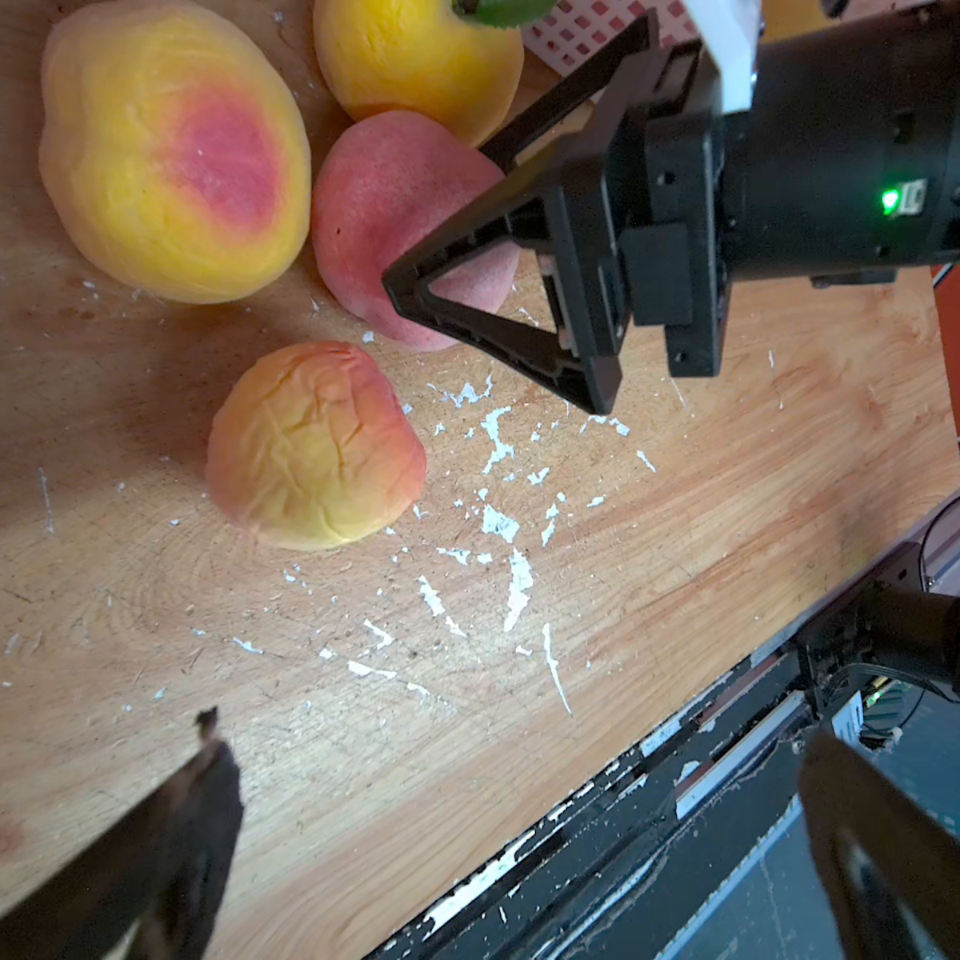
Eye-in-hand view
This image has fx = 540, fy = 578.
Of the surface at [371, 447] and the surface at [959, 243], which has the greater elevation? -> the surface at [959, 243]
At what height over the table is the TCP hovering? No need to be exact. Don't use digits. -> one hundred fifty-three millimetres
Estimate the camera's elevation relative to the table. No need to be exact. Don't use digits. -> two hundred thirty-six millimetres
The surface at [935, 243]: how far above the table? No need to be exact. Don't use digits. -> one hundred eighty-two millimetres
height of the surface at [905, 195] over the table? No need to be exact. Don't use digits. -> one hundred eighty-one millimetres
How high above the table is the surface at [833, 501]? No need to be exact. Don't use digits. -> zero millimetres
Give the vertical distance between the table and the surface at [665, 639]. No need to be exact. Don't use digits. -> zero millimetres
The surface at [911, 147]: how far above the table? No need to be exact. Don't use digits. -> one hundred eighty-four millimetres
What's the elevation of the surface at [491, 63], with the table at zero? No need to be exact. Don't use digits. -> sixty-four millimetres
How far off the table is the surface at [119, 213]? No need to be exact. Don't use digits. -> sixty-one millimetres
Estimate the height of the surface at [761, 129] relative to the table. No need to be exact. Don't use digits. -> one hundred sixty-two millimetres
